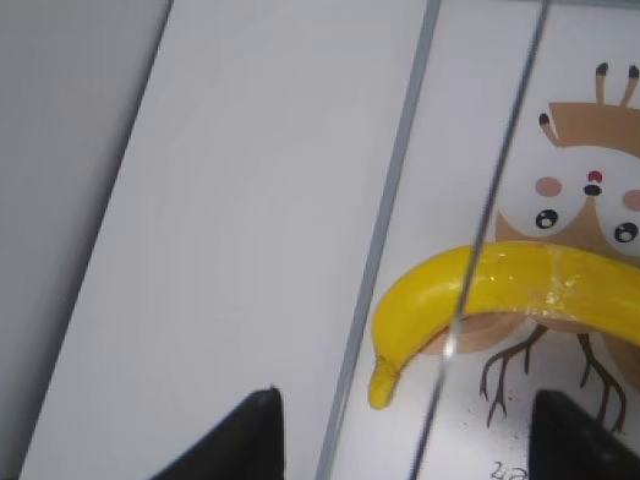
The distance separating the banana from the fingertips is 0.175 m.
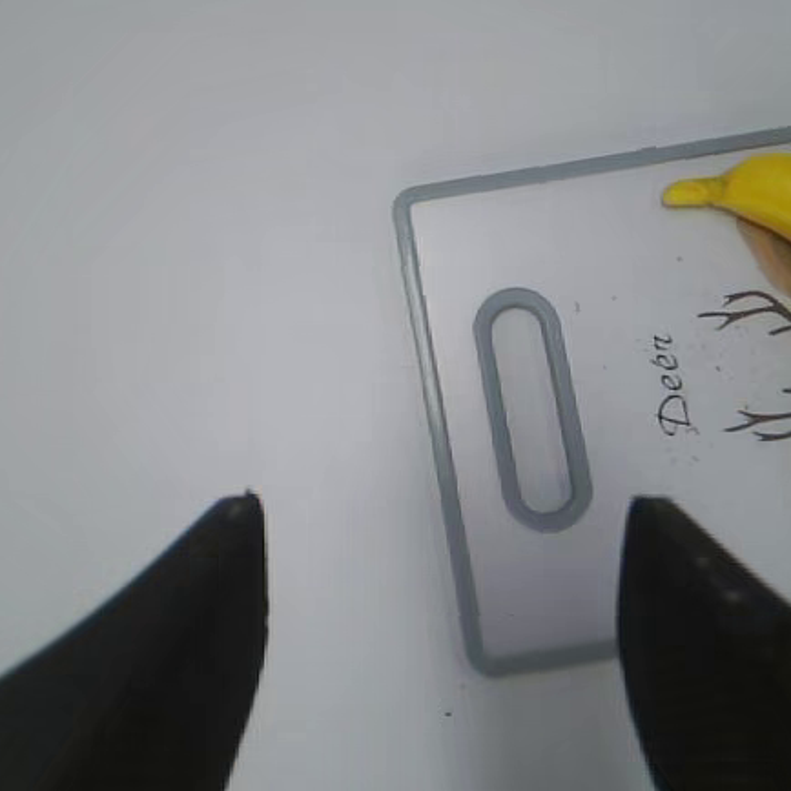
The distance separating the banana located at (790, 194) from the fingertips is 0.334 m.
